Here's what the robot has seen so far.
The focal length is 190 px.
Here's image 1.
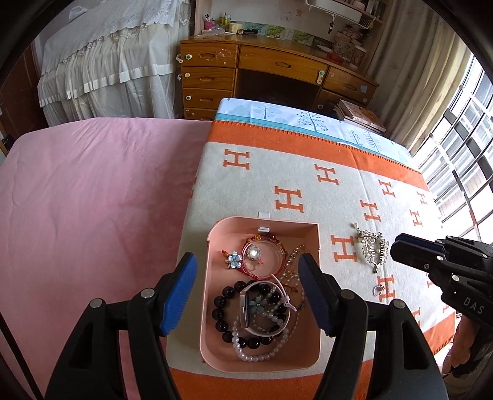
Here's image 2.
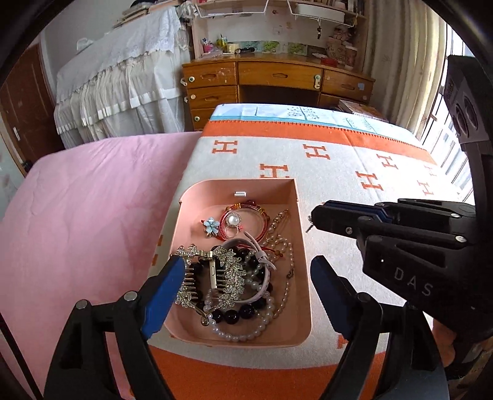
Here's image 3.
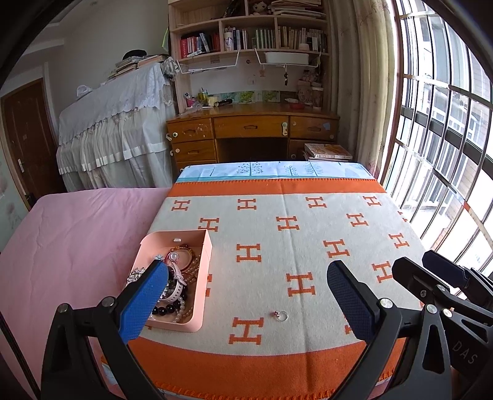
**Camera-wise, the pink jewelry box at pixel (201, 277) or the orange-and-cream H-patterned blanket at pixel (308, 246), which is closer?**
the pink jewelry box

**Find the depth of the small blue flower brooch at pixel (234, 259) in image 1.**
22.5 cm

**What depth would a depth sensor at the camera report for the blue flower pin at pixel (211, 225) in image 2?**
21.9 cm

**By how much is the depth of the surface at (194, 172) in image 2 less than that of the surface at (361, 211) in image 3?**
10.7 cm

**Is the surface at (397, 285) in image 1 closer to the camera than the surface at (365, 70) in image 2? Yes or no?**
yes

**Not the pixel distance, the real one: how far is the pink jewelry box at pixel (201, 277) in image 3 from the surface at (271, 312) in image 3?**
12.3 cm

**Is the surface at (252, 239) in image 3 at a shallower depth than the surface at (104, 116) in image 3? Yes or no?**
yes

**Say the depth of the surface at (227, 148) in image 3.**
139.3 cm

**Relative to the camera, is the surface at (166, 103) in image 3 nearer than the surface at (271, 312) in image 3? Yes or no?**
no

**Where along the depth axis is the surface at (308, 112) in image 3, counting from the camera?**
107.2 cm

